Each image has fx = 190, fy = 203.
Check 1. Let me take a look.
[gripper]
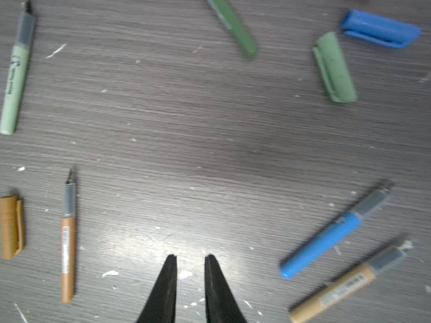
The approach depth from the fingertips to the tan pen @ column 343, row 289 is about 3.6 centimetres.
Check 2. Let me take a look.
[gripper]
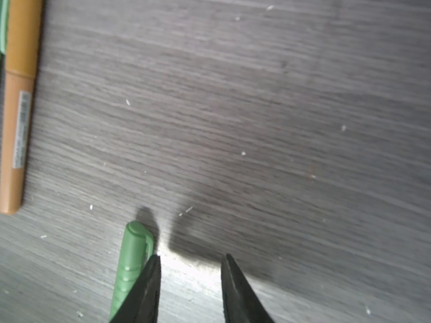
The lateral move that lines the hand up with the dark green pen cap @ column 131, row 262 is 3.1 centimetres to the left.
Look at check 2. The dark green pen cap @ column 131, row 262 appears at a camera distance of 10.1 centimetres.
